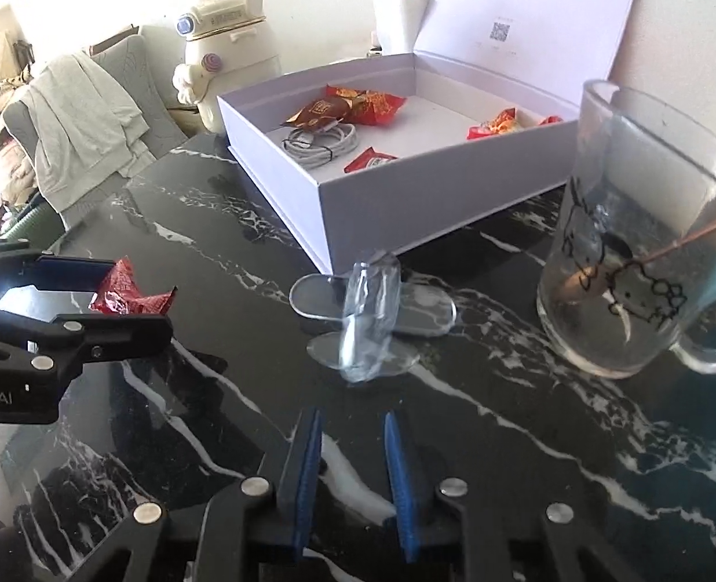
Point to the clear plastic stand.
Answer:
(368,323)

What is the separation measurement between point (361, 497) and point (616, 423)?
11.5 cm

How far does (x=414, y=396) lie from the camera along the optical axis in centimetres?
13.9

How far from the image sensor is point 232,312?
0.176 meters

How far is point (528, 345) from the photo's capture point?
150 mm

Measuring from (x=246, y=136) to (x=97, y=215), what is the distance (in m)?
0.185

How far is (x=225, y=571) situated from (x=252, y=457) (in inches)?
3.40

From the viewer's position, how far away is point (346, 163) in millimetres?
259

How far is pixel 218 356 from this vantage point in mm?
158

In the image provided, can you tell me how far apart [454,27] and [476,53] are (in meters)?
0.045

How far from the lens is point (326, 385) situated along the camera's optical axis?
14.5cm

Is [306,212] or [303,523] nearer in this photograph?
[303,523]

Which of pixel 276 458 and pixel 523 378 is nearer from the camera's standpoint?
pixel 276 458

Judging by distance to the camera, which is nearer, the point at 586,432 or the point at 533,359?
the point at 586,432

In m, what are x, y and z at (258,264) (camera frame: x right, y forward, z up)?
(-0.057, 0.198, 0.016)

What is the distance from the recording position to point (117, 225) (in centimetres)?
25.3

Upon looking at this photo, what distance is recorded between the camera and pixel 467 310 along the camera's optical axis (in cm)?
16.6

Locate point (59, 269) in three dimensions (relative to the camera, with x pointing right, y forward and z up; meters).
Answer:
(-0.155, 0.138, 0.016)
